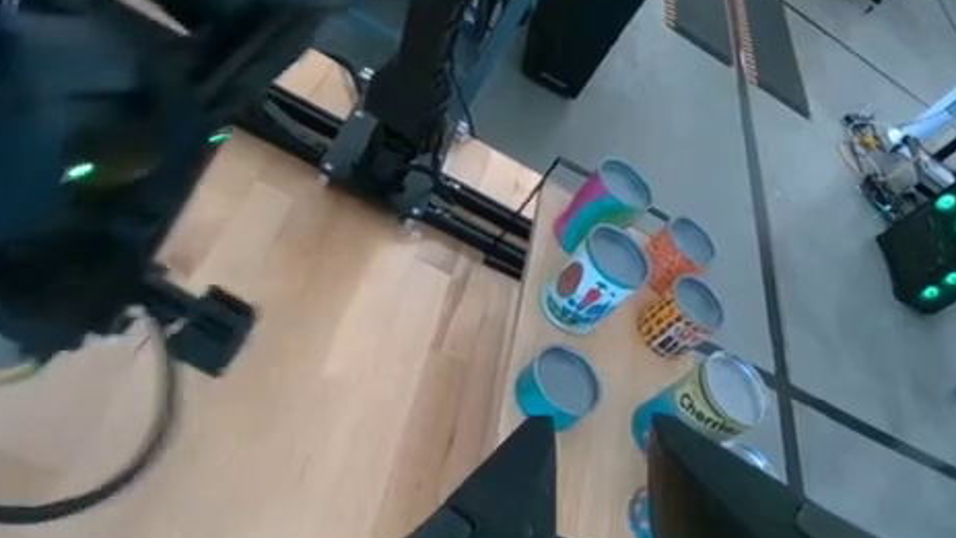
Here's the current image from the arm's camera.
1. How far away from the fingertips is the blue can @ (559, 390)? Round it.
42 centimeters.
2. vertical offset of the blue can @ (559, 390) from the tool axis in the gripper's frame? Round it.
Down by 17 centimeters.
